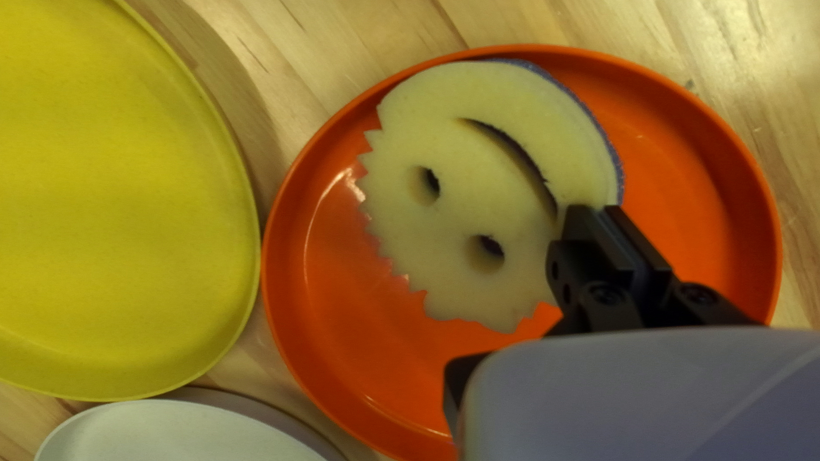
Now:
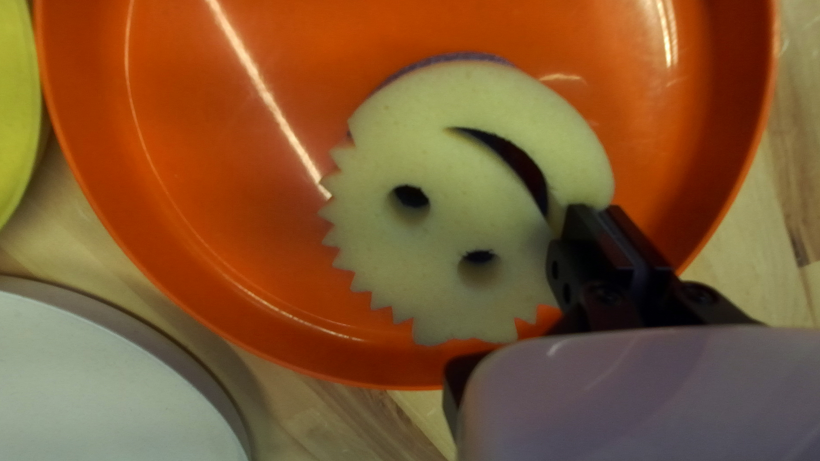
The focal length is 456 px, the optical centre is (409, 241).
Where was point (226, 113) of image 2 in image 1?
[372, 273]
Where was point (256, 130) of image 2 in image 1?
[393, 283]
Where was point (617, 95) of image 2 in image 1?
[669, 251]
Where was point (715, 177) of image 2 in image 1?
[754, 312]
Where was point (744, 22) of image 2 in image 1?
[763, 210]
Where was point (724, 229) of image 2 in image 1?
hidden
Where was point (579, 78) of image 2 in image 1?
hidden
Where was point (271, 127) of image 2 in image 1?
[404, 281]
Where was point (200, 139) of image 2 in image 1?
[353, 291]
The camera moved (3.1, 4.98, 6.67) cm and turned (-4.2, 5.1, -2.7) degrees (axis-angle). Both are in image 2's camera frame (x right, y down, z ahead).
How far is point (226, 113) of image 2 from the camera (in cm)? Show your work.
Same point in image 1: (372, 273)
Lens distortion: small
Without the rotation = (372, 273) rotated by (4.2, -5.1, 2.7) degrees = (330, 237)
Disparity in y = 237 - 113 = 124 px
Pixels from centre = 237 - 241 = -4 px
Depth = (focal length × move down - pixels from centre × move ahead) / disparity = (456 × 4.98 - (-4) × 6.67) / 124 = (2270.88 - (-26.68)) / 124 = 2297.56 / 124 = 18.5 cm
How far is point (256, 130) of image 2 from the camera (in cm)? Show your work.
Same point in image 1: (393, 283)
Lens distortion: small
Without the rotation = (393, 283) rotated by (4.2, -5.1, 2.7) degrees = (351, 248)
Disparity in y = 248 - 130 = 118 px
Pixels from centre = 248 - 241 = 7 px
Depth = (focal length × move down - pixels from centre × move ahead) / disparity = (456 × 4.98 - 7 × 6.67) / 118 = (2270.88 - 46.69) / 118 = 2224.19 / 118 = 18.8 cm
